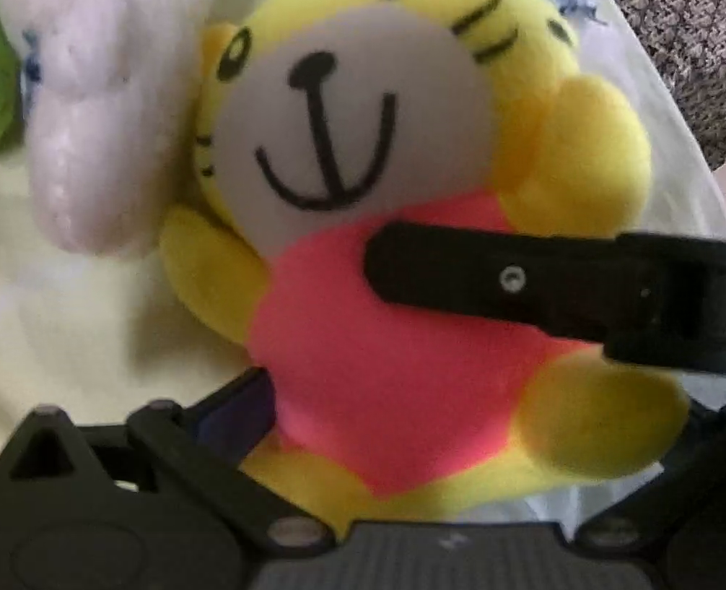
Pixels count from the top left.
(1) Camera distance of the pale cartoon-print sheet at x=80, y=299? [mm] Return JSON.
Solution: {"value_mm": 161}
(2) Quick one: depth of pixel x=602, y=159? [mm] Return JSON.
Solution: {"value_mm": 105}
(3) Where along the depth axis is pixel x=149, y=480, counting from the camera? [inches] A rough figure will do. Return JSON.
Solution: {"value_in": 4}
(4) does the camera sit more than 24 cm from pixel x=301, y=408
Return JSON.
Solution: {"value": false}
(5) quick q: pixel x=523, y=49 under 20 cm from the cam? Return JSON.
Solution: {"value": true}
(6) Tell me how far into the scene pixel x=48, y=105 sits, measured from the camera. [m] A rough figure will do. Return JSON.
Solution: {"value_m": 0.11}
